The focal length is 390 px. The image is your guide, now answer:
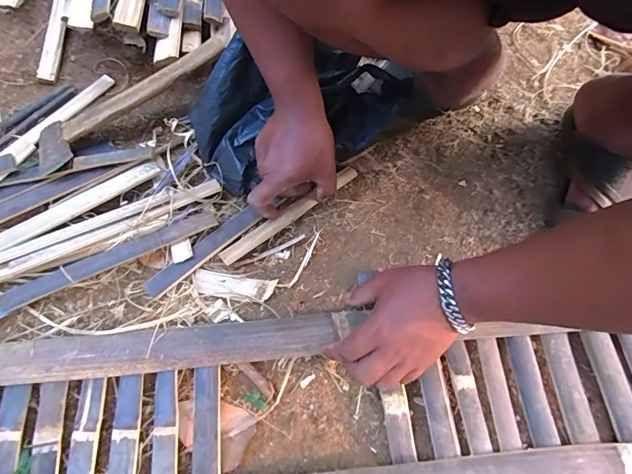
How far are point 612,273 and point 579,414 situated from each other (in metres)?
0.260

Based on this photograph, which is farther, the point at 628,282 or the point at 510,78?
the point at 510,78

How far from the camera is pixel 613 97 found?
0.479m

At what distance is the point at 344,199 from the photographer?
0.519m

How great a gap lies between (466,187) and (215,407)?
16.22 inches

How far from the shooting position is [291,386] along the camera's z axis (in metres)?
0.426

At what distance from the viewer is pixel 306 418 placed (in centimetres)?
41.8

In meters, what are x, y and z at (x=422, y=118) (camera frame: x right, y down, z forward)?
(0.148, -0.166, 0.544)

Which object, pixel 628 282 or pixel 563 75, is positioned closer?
pixel 628 282

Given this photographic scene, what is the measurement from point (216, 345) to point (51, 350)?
0.539 ft

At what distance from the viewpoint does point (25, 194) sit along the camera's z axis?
46.6 cm

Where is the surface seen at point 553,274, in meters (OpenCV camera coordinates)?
(0.167, 0.026, 0.275)

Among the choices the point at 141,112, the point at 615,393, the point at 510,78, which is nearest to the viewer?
the point at 615,393

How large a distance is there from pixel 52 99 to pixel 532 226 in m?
0.673

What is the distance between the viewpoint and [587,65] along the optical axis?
24.93 inches

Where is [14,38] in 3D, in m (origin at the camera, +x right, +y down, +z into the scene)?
(-0.444, -0.292, 0.561)

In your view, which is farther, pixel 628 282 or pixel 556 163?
pixel 556 163

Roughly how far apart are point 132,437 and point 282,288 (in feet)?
0.703

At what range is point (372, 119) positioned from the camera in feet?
1.641

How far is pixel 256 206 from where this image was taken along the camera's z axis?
0.451m

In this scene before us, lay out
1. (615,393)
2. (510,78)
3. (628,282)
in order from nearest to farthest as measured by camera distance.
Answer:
(628,282) → (615,393) → (510,78)

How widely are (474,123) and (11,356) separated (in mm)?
638

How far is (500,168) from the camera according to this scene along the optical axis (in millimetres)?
542
